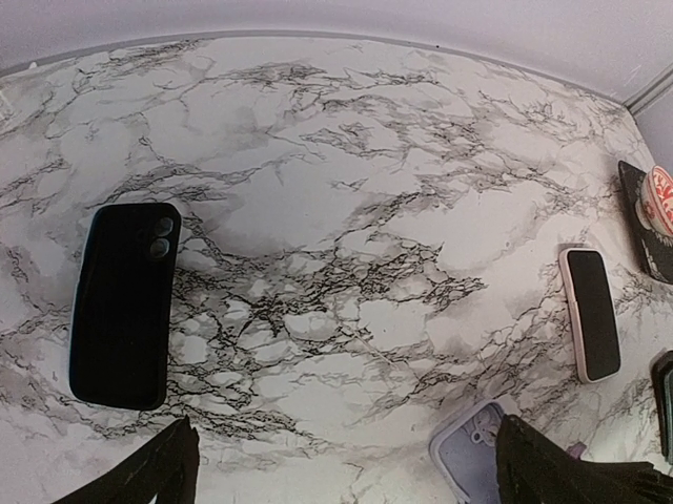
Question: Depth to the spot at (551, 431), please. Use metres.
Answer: 0.279 m

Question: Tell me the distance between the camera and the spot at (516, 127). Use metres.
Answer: 0.399 m

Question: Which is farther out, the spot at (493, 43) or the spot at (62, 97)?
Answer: the spot at (493, 43)

